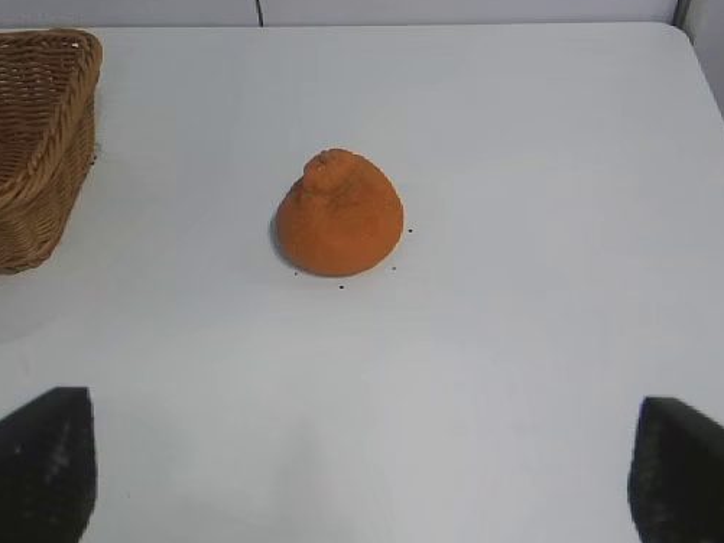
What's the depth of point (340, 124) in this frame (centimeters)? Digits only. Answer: 59.4
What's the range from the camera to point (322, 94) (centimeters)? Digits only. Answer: 62.7
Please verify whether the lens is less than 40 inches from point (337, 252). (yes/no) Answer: yes
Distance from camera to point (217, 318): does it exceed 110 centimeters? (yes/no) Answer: no
